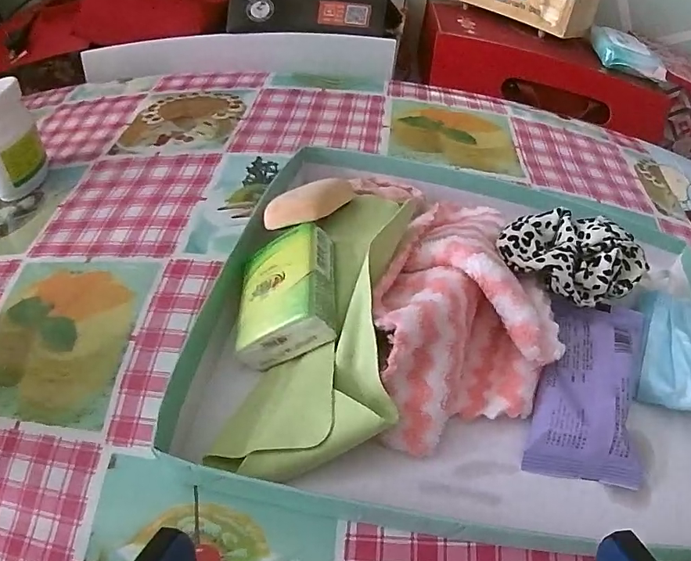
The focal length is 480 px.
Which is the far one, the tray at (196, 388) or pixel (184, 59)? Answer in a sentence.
Between the tray at (196, 388) and pixel (184, 59), the one lying at greater depth is pixel (184, 59).

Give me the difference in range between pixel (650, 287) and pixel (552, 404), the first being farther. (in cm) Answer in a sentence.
The depth of pixel (650, 287) exceeds that of pixel (552, 404) by 6.6cm.

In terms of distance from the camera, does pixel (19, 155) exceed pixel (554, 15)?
no

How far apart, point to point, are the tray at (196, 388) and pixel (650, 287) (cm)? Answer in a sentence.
The tray at (196, 388) and pixel (650, 287) are 28.1cm apart.

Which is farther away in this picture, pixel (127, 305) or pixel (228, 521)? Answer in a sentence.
Ranking pixel (127, 305) and pixel (228, 521) by depth, the farther comes out as pixel (127, 305).

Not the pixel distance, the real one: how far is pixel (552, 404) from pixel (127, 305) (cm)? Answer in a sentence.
Pixel (127, 305) lies at a distance from pixel (552, 404) of about 23.6cm.

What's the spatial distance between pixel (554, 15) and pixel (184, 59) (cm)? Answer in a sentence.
The distance separating pixel (554, 15) and pixel (184, 59) is roughly 47.4cm.

